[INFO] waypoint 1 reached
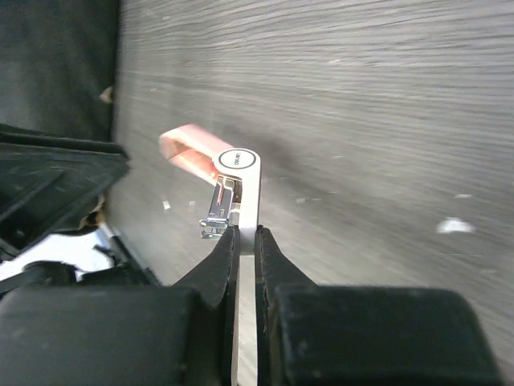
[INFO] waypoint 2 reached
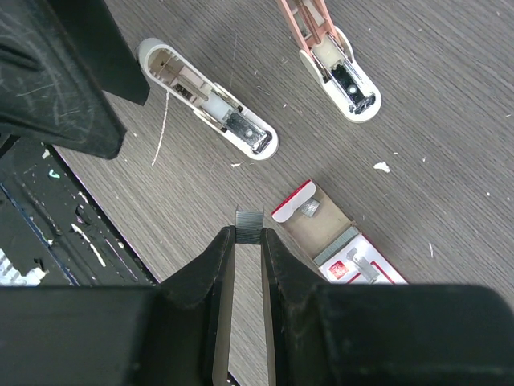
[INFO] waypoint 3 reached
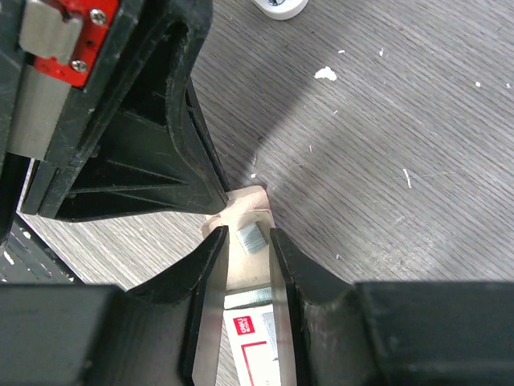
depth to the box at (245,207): 7 in.
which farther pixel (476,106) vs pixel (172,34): Pixel (476,106).
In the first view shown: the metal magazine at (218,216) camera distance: 6 in.
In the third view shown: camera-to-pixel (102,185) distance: 4 in.
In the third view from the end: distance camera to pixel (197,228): 11 in.
